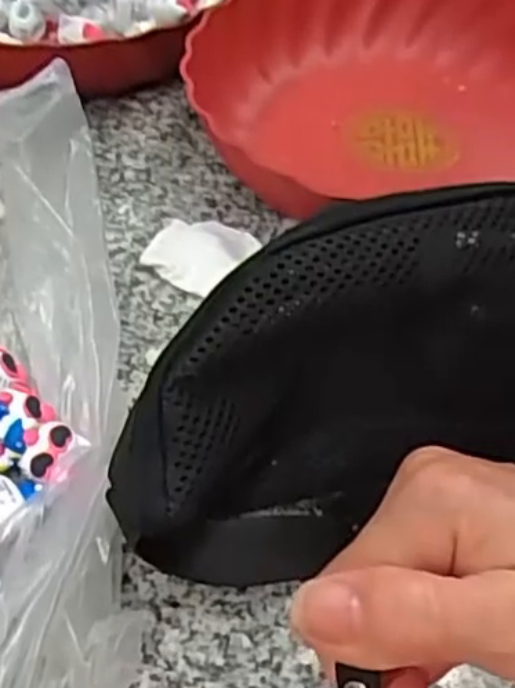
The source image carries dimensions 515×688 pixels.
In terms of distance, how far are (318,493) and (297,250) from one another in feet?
0.355

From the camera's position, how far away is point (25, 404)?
1.199ft

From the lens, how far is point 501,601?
19.0 centimetres

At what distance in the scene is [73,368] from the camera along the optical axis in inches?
14.93

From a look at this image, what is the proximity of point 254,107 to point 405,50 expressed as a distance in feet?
0.367

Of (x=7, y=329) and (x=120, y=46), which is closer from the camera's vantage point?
(x=7, y=329)

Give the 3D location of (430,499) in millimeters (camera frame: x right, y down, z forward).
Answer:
(42, 38, 209)

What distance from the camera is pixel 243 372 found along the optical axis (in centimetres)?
29.1

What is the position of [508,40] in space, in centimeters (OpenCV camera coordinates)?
(15.9, -18.8, 57.4)

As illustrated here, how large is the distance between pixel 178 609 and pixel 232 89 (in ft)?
1.118

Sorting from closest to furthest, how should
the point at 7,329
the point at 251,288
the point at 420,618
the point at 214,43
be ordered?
1. the point at 420,618
2. the point at 251,288
3. the point at 7,329
4. the point at 214,43

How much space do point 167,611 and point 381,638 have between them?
155 mm

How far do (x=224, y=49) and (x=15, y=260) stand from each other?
22.3 cm

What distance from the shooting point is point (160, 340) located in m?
0.427

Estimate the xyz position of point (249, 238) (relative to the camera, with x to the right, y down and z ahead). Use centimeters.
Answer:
(-0.4, -5.4, 47.1)

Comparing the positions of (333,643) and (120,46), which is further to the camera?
(120,46)

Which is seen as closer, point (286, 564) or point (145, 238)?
point (286, 564)

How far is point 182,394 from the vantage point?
28.5cm

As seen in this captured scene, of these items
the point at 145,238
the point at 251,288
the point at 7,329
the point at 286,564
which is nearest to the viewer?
the point at 251,288

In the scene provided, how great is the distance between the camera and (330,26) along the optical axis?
588 mm

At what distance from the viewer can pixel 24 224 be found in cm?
40.2

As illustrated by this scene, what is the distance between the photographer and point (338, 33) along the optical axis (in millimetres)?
591

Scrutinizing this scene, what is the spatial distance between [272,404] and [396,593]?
0.405 ft
